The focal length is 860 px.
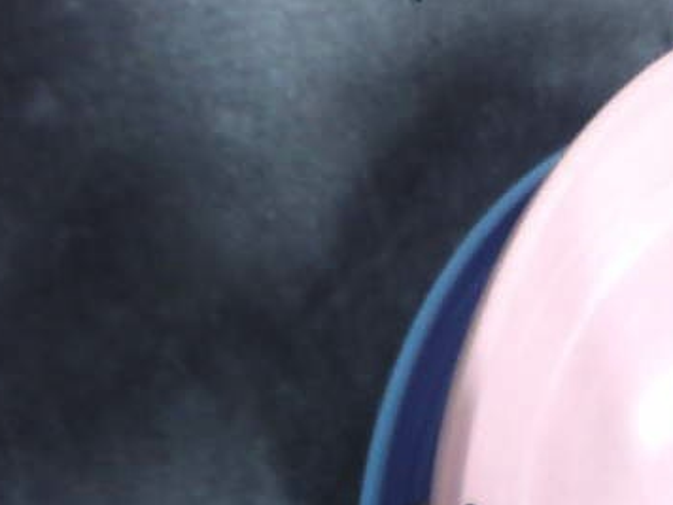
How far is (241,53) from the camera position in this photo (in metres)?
0.19

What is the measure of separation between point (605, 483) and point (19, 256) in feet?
0.36

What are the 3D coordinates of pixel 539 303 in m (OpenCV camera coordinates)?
(0.033, 0.008, 0.138)

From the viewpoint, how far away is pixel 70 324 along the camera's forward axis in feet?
0.54

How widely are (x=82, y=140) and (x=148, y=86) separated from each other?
17 millimetres

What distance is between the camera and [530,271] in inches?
5.39

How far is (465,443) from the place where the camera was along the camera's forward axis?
0.11 meters

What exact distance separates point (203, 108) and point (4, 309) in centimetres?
5.4

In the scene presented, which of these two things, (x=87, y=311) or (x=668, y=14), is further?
(x=668, y=14)

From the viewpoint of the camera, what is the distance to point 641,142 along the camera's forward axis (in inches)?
5.89

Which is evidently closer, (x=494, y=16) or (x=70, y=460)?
(x=70, y=460)

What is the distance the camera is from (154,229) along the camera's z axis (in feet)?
0.56

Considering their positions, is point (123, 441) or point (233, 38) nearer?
point (123, 441)

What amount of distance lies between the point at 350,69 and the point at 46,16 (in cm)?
6.0

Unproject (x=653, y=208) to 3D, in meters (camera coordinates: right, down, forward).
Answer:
(0.057, -0.008, 0.151)

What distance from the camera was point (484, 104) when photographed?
0.20 meters

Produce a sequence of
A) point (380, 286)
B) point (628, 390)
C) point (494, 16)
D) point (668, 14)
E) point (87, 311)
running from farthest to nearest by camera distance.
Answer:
point (668, 14) → point (494, 16) → point (380, 286) → point (87, 311) → point (628, 390)

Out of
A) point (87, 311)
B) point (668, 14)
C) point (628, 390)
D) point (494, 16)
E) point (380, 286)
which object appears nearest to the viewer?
point (628, 390)

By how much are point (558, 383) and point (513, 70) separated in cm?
9.7

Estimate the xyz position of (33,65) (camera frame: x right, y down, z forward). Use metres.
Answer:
(-0.055, -0.034, 0.171)

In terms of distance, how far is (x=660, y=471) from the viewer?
143 millimetres

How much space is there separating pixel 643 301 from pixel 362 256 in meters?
0.06

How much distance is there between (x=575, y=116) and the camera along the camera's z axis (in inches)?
8.36
